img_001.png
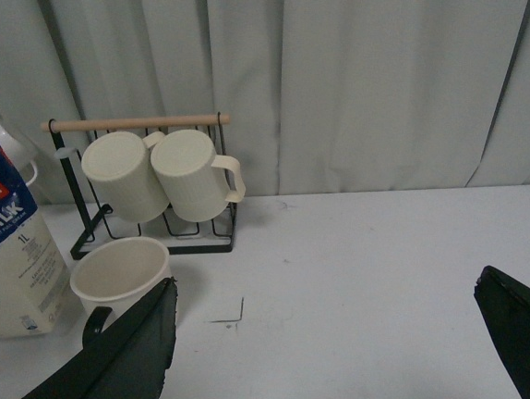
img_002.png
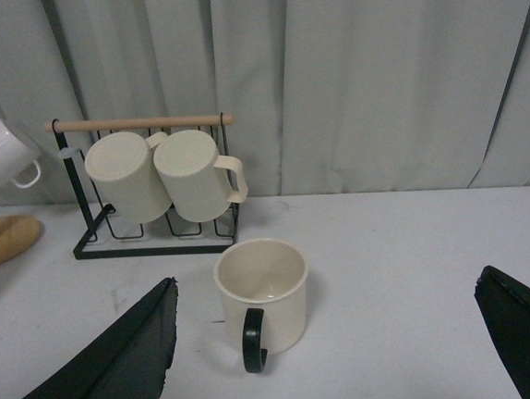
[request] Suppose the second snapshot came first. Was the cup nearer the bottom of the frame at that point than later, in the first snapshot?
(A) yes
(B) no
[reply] A
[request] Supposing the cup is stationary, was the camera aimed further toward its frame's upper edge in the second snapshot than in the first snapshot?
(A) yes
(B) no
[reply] A
